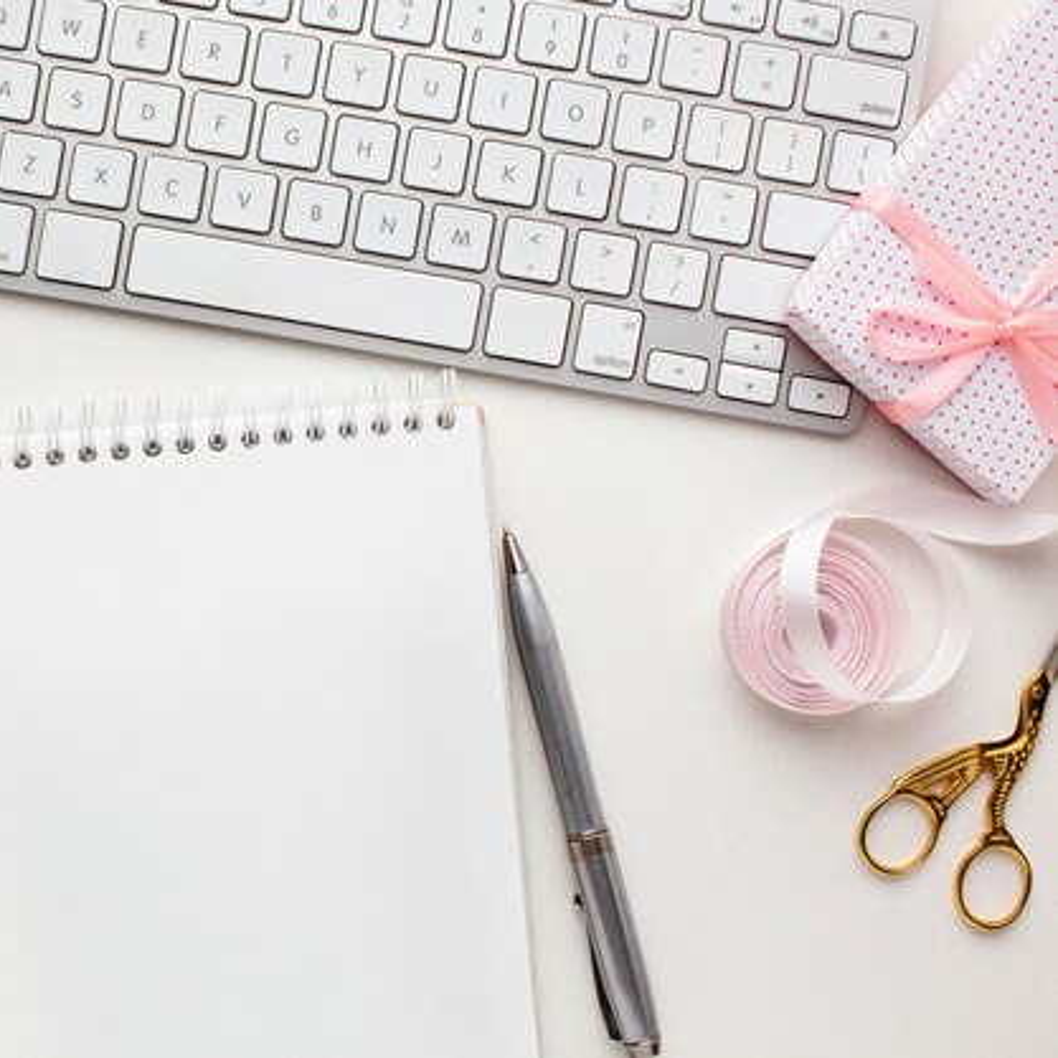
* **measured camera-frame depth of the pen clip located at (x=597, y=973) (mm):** 621
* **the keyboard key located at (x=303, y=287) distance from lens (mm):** 625
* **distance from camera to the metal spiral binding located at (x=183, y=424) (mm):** 625
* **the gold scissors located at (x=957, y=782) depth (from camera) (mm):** 628
